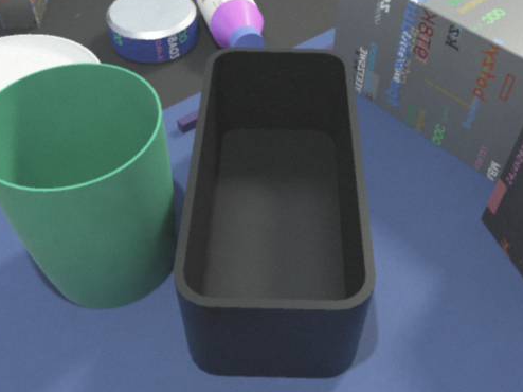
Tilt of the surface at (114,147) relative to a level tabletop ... 87°
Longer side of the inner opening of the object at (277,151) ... 0.20 m
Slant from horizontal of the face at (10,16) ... 90°
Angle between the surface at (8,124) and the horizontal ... 89°
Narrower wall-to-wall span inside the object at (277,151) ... 0.09 m
